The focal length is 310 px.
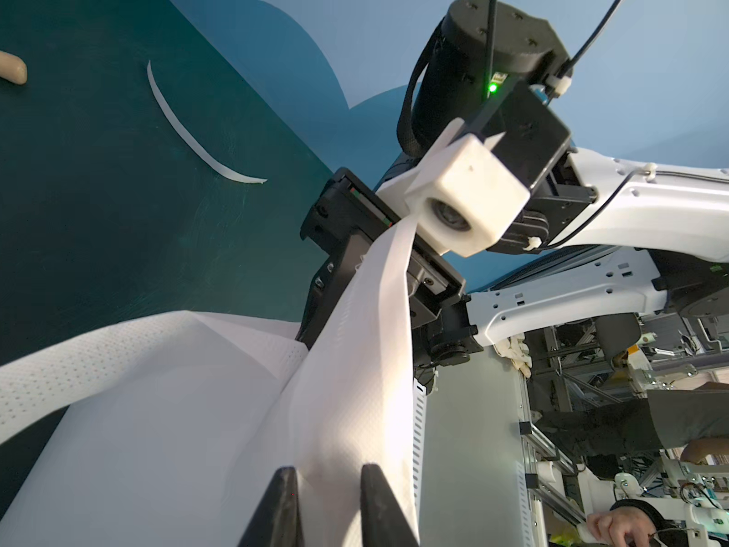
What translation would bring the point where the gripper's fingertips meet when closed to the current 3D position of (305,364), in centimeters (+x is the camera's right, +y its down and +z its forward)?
(-1.4, -2.2, 2.6)

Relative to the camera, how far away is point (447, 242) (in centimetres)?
13.4

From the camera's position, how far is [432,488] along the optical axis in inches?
18.78

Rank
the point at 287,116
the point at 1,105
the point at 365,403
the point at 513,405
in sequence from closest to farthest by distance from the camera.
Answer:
the point at 365,403, the point at 1,105, the point at 287,116, the point at 513,405

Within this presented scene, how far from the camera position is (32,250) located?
229 mm

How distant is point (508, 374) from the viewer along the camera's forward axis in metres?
0.846

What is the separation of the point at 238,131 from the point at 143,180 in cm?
17.6

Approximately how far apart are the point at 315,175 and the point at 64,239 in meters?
0.380

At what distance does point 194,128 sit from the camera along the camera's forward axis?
1.296ft

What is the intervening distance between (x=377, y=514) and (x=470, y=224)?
0.291ft

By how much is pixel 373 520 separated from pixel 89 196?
36.2 centimetres

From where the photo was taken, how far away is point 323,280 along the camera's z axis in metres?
0.185

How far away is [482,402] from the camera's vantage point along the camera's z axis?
0.689m

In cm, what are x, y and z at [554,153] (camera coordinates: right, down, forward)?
(6.2, -3.7, 11.1)

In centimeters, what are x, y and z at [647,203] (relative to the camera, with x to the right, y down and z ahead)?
(20.6, -4.8, 25.2)

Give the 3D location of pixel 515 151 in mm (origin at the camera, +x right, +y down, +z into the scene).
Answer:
(49, -37, 110)

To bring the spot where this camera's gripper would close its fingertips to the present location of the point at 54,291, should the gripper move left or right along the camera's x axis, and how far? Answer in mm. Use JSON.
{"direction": "left", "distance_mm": 251}

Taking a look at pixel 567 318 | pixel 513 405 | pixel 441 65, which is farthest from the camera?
pixel 513 405

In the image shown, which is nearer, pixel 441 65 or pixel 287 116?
pixel 441 65

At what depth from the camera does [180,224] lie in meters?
0.333

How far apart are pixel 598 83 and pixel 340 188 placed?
539 millimetres

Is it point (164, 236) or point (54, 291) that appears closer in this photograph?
point (54, 291)

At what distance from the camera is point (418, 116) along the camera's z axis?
19.5 centimetres

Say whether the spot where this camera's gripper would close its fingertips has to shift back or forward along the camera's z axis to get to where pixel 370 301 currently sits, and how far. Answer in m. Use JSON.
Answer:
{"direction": "forward", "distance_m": 0.024}

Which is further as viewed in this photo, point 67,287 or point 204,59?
point 204,59

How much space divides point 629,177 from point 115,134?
0.472 meters

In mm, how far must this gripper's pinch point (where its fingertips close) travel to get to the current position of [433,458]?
489
